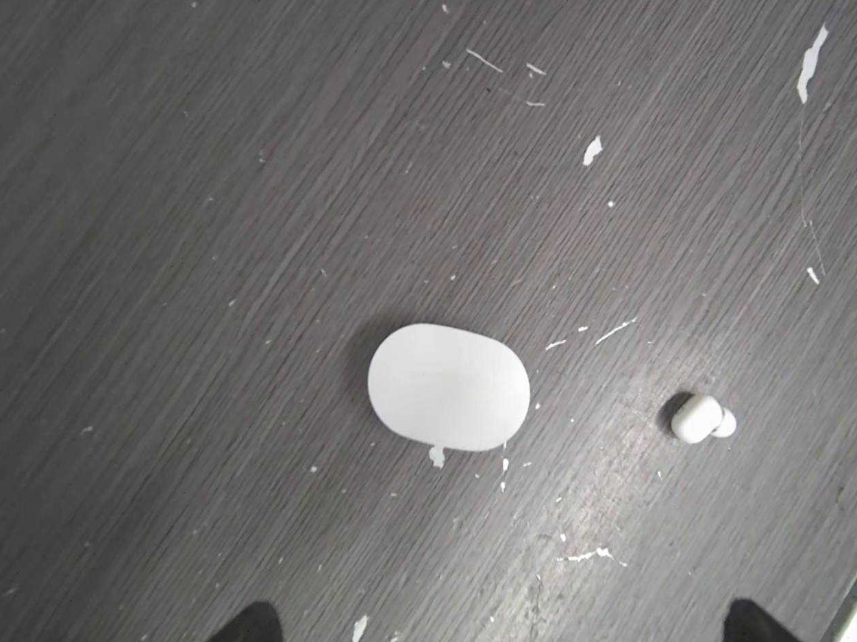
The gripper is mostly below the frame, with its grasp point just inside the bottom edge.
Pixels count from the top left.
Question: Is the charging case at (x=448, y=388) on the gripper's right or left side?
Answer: Left, as far as I can tell.

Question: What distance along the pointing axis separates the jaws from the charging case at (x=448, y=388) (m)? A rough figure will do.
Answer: About 0.08 m, forward only.

